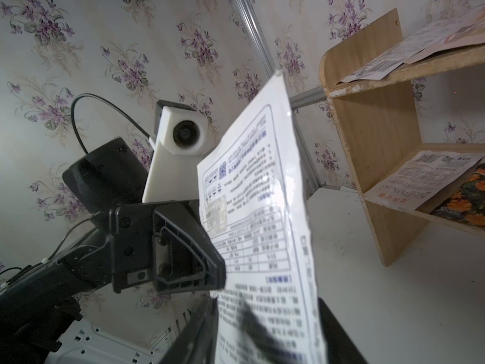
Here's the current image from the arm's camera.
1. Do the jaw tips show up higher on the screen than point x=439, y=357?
yes
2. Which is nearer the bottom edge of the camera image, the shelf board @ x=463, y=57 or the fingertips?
the fingertips
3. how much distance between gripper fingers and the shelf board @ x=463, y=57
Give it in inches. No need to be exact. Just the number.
11
